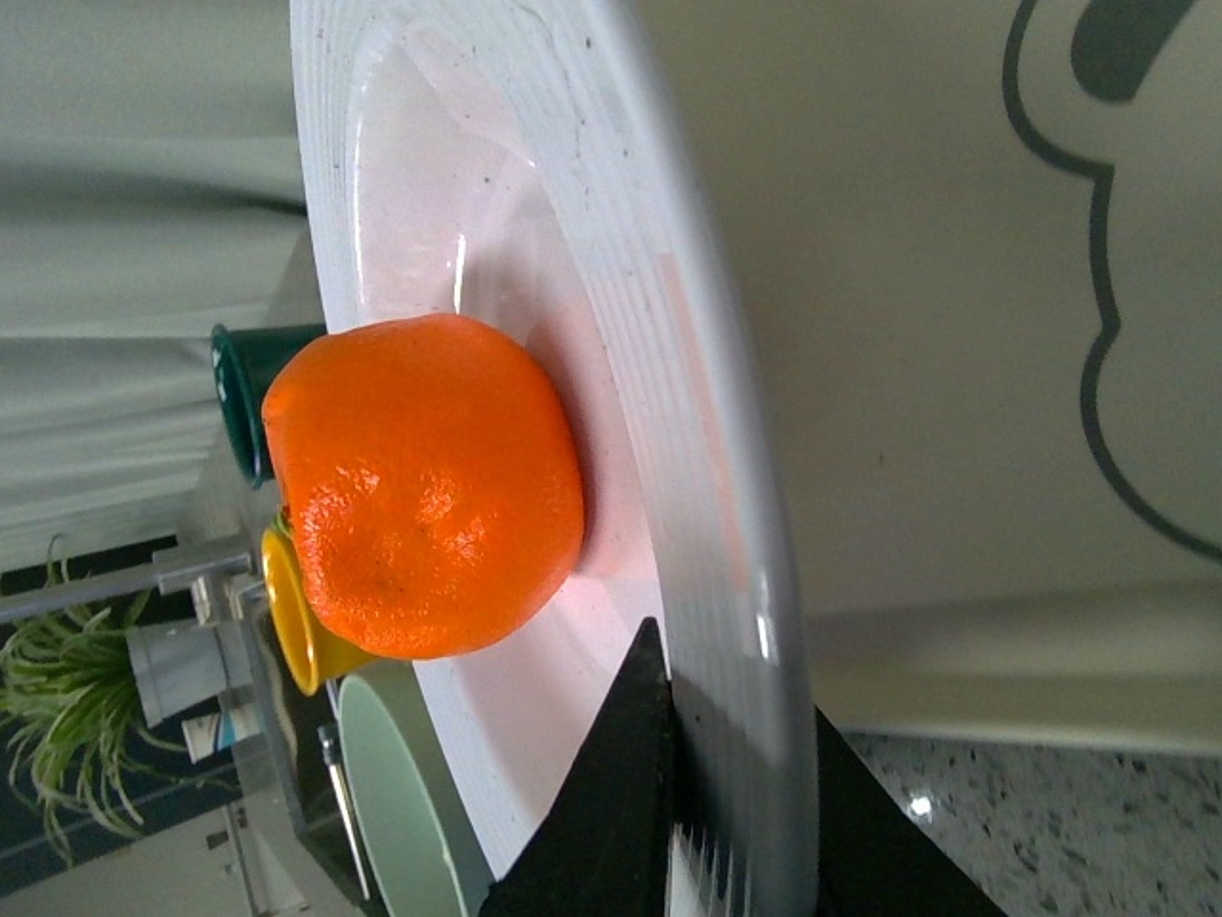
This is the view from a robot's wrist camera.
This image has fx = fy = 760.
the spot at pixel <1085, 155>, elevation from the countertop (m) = 0.000
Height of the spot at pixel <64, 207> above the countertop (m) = 0.075
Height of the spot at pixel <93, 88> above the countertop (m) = 0.067
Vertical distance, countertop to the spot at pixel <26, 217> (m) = 0.091
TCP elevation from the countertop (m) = 0.056
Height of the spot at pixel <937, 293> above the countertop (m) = 0.000
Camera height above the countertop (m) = 0.117
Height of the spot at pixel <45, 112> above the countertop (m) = 0.082
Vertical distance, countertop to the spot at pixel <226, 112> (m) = 0.019
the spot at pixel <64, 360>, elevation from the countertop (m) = 0.079
